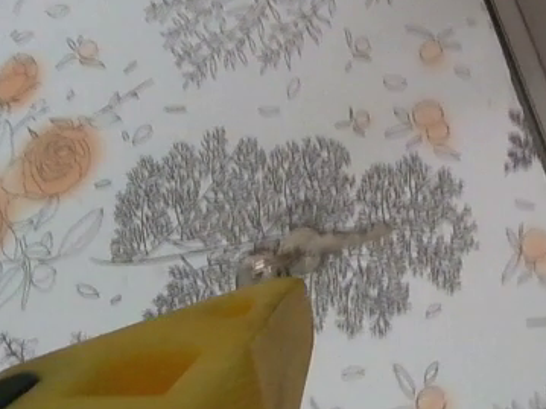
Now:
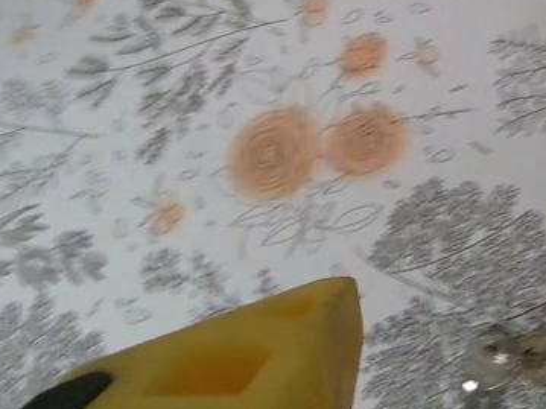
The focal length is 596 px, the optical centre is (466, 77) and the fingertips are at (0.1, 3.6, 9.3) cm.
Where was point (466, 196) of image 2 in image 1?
[180, 157]
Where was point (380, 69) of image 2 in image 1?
[41, 85]
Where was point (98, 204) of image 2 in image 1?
out of view
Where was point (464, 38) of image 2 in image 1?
[116, 19]
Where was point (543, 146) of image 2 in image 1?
[231, 80]
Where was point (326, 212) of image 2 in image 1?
[46, 244]
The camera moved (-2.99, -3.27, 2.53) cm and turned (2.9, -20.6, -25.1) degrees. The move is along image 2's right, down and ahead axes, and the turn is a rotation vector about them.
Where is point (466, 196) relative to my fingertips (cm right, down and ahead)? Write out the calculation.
In image 1: (180, 157)
Lens distortion: small
Corrected for the turn = (180, 157) rotated by (-2.9, 20.6, 25.1) degrees = (395, 105)
Shift in y = 105 - 196 = -91 px
Pixels from centre = 105 - 77 = 28 px
Depth = (focal length · move down - pixels from centre · move ahead) / shift = (596 · (-3.27) - 28 · 2.53) / (-91) = (-1948.92 - 70.84) / (-91) = -2019.76 / (-91) = 22.2 cm
Right of the camera = (x - centre x) · depth / focal length = (466 - 466) · 22.2 / 596 = 0.0 cm
Down from the camera = (y - centre y) · depth / focal length = (196 - 77) · 22.2 / 596 = 4.4 cm
From the fingertips = (right, down, depth) - fingertips = (0.0, 4.4, 22.2) - (0.1, 3.6, 9.3) = (-0.1, 0.8, 12.9) cm
Is that point where the fingertips would close? no
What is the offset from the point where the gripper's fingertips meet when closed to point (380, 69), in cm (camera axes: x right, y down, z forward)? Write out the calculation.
In image 1: (41, 85)
Lens distortion: small
Corrected for the turn = (41, 85) rotated by (-2.9, 20.6, 25.1) degrees = (327, 0)
Shift in y = 0 - 69 = -69 px
Pixels from centre = 0 - 77 = -77 px
Depth = (focal length · move down - pixels from centre · move ahead) / shift = (596 · (-3.27) - (-77) · 2.53) / (-69) = (-1948.92 - (-194.81)) / (-69) = -1754.11 / (-69) = 25.4 cm
Right of the camera = (x - centre x) · depth / focal length = (380 - 466) · 25.4 / 596 = -3.7 cm
Down from the camera = (y - centre y) · depth / focal length = (69 - 77) · 25.4 / 596 = -0.3 cm
From the fingertips = (right, down, depth) - fingertips = (-3.7, -0.3, 25.4) - (0.1, 3.6, 9.3) = (-3.8, -3.9, 16.1) cm
Is that point where the fingertips would close? no
